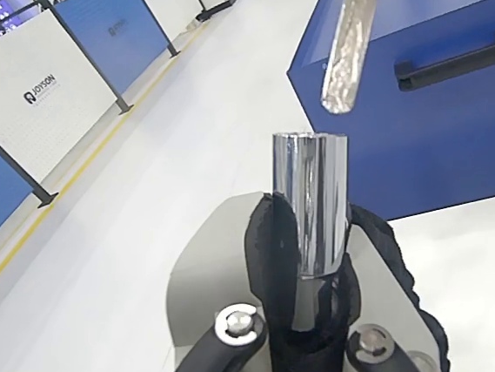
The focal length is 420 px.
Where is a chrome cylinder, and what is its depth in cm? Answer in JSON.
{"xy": [308, 205], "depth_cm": 11.0}
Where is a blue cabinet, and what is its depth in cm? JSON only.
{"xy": [475, 65], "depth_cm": 47.0}
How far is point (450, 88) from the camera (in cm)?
51.0
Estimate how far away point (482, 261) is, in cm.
47.2
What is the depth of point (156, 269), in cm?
187.7
